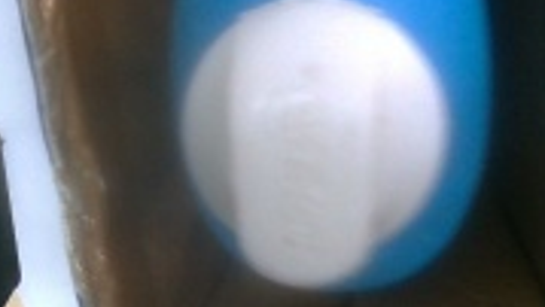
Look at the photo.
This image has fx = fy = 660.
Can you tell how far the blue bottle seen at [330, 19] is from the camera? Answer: 79 millimetres
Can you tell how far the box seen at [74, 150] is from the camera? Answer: 124 millimetres
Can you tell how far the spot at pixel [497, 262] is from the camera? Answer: 156 millimetres
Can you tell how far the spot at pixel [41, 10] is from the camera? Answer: 116 millimetres
